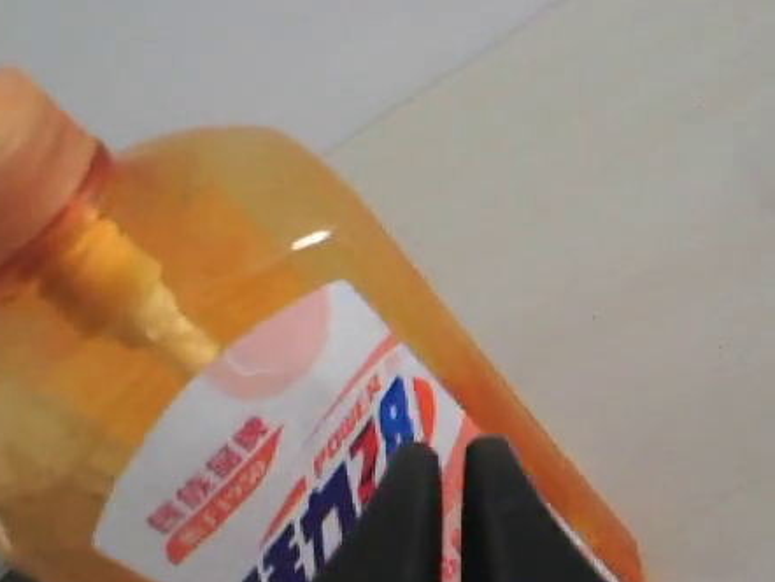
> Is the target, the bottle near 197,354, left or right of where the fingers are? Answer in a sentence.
I'd say left.
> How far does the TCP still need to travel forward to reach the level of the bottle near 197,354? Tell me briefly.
Close to 29 mm.
